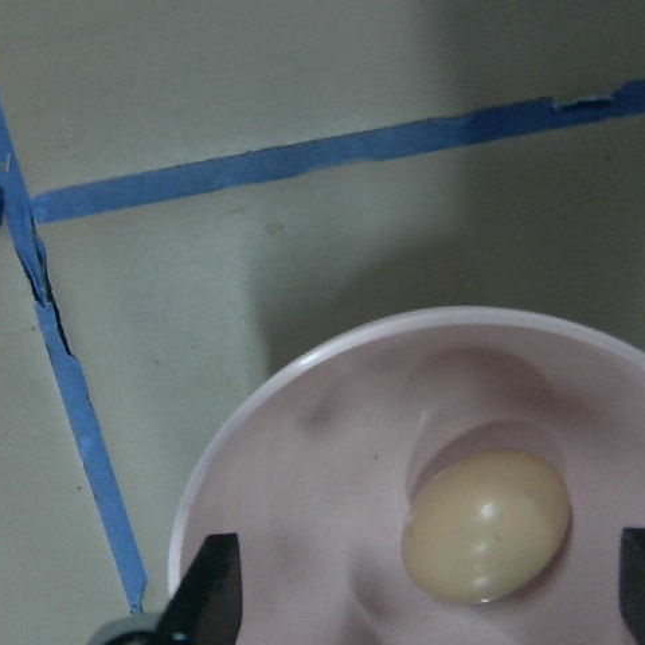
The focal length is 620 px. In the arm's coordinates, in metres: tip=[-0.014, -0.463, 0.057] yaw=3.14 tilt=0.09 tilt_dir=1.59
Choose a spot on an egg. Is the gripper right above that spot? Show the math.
Egg: at (488, 523)
Spot straight below the gripper: (413, 452)
Error right in the image ~ 0.021 m
Error up in the image ~ -0.010 m
Image right, in the arm's axes = (cos(yaw), sin(yaw)) = (cos(3.14), sin(3.14)) = (-1.000, 0.002)
Image up, in the arm's axes = (-sin(yaw), cos(yaw)) = (-0.002, -1.000)
Move = error right * image right + error up * image up = 0.021 * (-1.000, 0.002) + (-0.010) * (-0.002, -1.000) = (-0.021, 0.010) m
Goal = tip + move = (-0.014, -0.463) + (-0.021, 0.010) = (-0.035, -0.453) m
Distance to move = sqrt((-0.021)**2 + 0.010**2) = 0.023 m
Lined up (within 0.02 m)? 0.023 >= 0.02, so no
